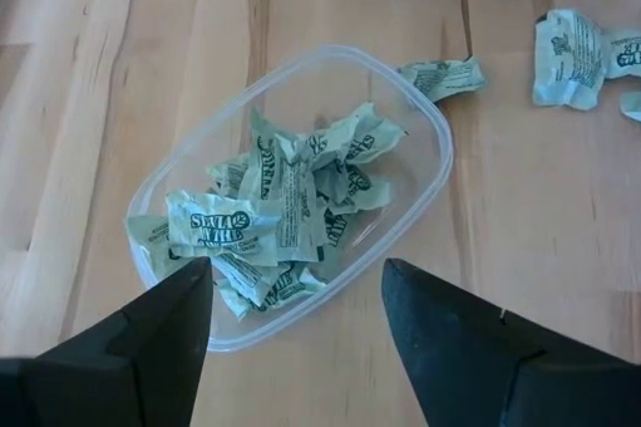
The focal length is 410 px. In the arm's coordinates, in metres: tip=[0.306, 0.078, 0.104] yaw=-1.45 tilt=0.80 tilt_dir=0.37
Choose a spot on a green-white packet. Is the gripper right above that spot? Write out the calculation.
Green-white packet: pixel (568, 42)
Where the gripper would land: (332, 324)
Error right in the picture ≈ 0.131 m
Error up in the picture ≈ 0.133 m
Picture right, in the arm's axes = (cos(yaw), sin(yaw)) = (cos(-1.45), sin(-1.45)) = (0.121, -0.993)
Picture up, in the arm's axes = (-sin(yaw), cos(yaw)) = (0.993, 0.121)
Move = error right * picture right + error up * picture up = 0.131 * (0.121, -0.993) + 0.133 * (0.993, 0.121) = (0.148, -0.114) m
New position = tip + move = (0.306, 0.078) + (0.148, -0.114) = (0.454, -0.036) m
Length of the move = sqrt(0.148^2 + (-0.114)^2) = 0.187 m
Lined up (within 0.02 m)? 0.187 >= 0.02, so no
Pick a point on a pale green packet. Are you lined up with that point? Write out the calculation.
Pale green packet: pixel (449, 77)
Where the gripper would land: (332, 324)
Error right in the picture ≈ 0.071 m
Error up in the picture ≈ 0.123 m
Picture right, in the arm's axes = (cos(yaw), sin(yaw)) = (cos(-1.45), sin(-1.45)) = (0.121, -0.993)
Picture up, in the arm's axes = (-sin(yaw), cos(yaw)) = (0.993, 0.121)
Move = error right * picture right + error up * picture up = 0.071 * (0.121, -0.993) + 0.123 * (0.993, 0.121) = (0.131, -0.056) m
New position = tip + move = (0.306, 0.078) + (0.131, -0.056) = (0.437, 0.022) m
Length of the move = sqrt(0.131^2 + (-0.056)^2) = 0.142 m
Lined up (within 0.02 m)? 0.142 >= 0.02, so no
